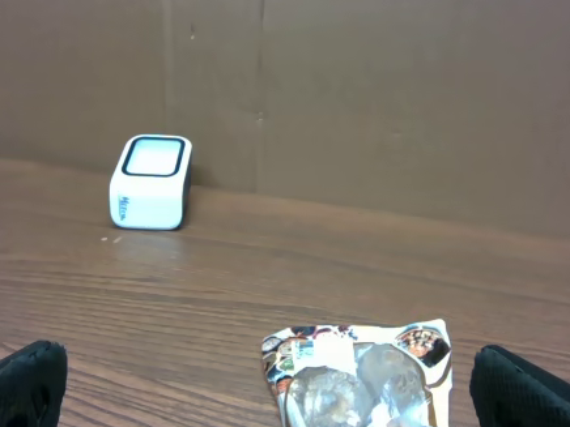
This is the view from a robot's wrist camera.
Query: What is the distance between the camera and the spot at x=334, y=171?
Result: 61.3 centimeters.
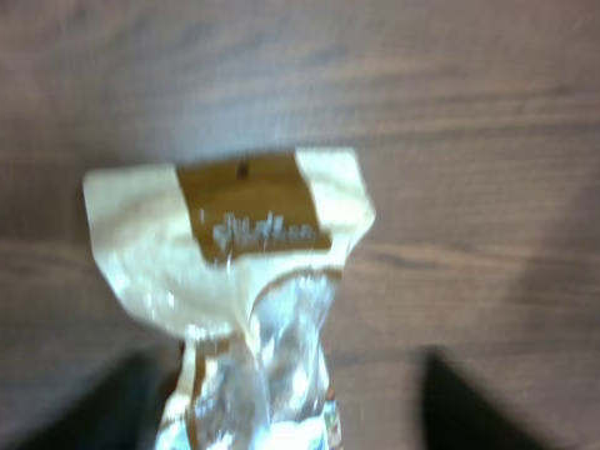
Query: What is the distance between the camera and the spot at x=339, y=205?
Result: 22.8 centimeters.
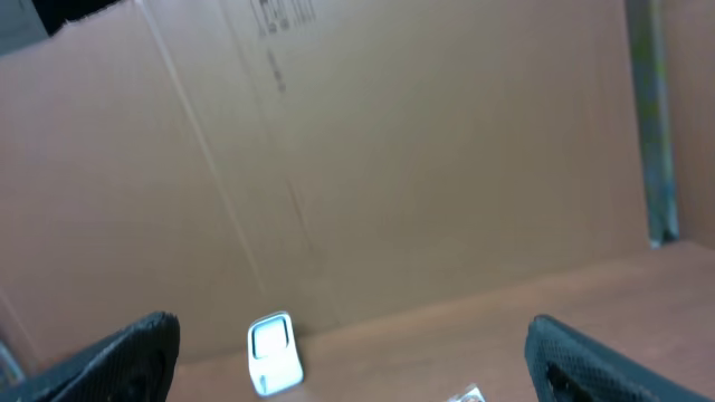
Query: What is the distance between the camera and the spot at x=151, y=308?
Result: 83.9 centimeters.
